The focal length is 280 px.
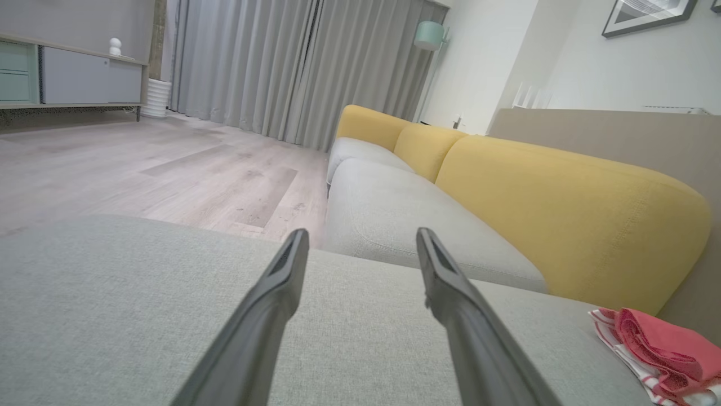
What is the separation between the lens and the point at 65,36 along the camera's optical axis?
1785 millimetres

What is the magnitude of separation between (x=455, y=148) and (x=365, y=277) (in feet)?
4.534

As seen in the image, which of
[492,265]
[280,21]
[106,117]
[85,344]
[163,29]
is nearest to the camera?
[85,344]

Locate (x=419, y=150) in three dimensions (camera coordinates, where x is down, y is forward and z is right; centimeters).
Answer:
(-48.2, 205.6, 44.8)

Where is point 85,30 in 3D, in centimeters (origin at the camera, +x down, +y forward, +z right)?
(-139.1, 193.3, -207.0)

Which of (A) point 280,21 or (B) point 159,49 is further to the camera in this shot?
(A) point 280,21

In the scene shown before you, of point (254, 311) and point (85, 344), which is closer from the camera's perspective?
point (254, 311)

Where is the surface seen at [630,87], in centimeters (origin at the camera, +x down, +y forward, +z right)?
(-58.2, 118.8, 123.3)

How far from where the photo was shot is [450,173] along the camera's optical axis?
60.14 inches

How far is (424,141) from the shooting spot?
2.014m

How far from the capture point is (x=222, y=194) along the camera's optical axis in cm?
144.2

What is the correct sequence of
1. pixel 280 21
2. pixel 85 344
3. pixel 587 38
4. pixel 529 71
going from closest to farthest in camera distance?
pixel 85 344, pixel 587 38, pixel 529 71, pixel 280 21

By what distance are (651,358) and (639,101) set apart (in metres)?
1.360

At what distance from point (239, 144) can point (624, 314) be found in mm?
2890

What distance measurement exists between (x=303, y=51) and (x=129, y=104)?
1934 mm

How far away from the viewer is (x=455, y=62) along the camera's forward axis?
2.659 metres

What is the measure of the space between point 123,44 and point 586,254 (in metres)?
3.511

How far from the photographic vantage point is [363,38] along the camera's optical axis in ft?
10.706

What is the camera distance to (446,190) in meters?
1.518

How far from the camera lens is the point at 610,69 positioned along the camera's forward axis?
4.278ft

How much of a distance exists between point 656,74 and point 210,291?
5.746 ft

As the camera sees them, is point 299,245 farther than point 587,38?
No

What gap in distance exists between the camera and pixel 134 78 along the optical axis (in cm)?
215.9
